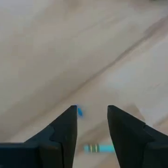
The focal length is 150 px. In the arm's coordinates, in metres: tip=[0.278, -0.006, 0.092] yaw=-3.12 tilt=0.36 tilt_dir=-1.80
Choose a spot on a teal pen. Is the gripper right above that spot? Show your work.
Teal pen: pixel (99, 149)
Spot straight below the gripper: (80, 97)
Gap right in the image ≈ 0.026 m
Gap up in the image ≈ -0.074 m
Image right, in the arm's axes = (cos(yaw), sin(yaw)) = (cos(-3.12), sin(-3.12)) = (-1.000, -0.022)
Image up, in the arm's axes = (-sin(yaw), cos(yaw)) = (0.022, -1.000)
Move = gap right × image right + gap up × image up = 0.026 × (-1.000, -0.022) + (-0.074) × (0.022, -1.000) = (-0.028, 0.073) m
Goal = tip + move = (0.278, -0.006) + (-0.028, 0.073) = (0.250, 0.067) m
Distance to move = √((-0.028)² + 0.073²) = 0.078 m
Lined up (within 0.02 m)? 0.078 ≥ 0.02, so no
